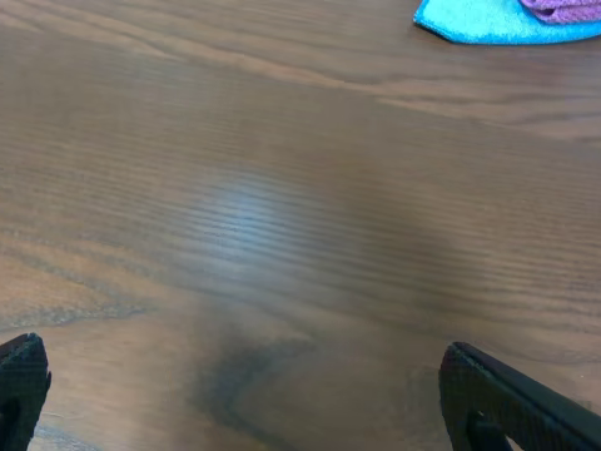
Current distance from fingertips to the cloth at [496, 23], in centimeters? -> 37.0 centimeters
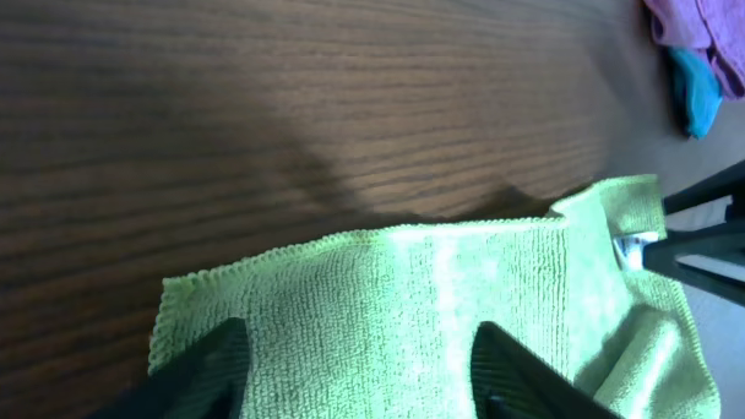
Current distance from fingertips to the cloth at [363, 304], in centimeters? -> 3.2 centimeters
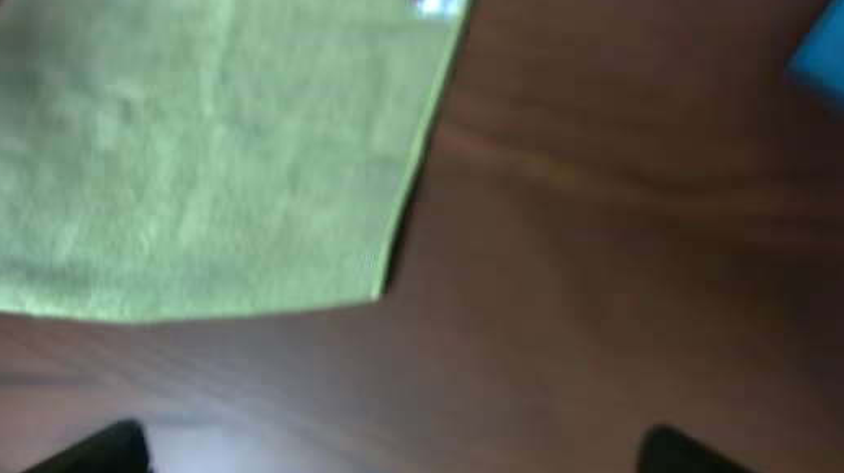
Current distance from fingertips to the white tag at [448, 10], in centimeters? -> 29.8 centimeters
